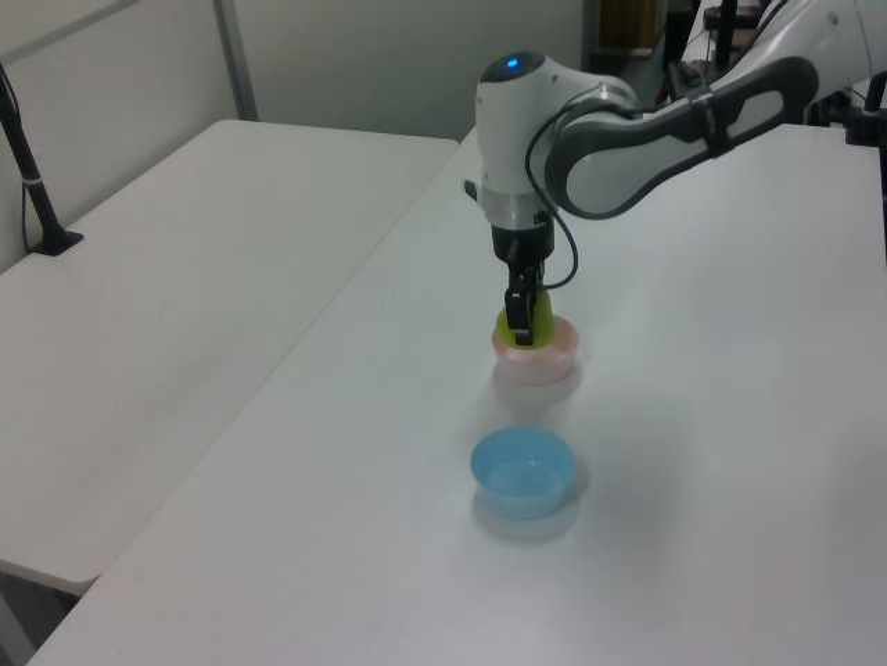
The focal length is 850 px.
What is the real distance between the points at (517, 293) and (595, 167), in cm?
22.8
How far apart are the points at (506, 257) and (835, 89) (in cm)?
38.0
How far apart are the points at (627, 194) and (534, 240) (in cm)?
17.3
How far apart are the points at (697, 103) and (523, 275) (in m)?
0.299
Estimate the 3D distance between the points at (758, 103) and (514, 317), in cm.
36.4
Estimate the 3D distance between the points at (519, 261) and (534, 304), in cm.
6.7
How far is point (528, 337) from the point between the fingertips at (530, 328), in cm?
4.3
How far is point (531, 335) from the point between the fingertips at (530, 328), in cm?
4.3
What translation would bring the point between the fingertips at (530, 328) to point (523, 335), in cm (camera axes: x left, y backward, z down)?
1.4, 4.8, 0.9
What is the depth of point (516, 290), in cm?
99.0
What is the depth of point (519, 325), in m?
1.018
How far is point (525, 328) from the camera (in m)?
1.013
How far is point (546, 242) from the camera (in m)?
0.978
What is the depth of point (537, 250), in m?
0.976
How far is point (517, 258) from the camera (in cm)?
98.2
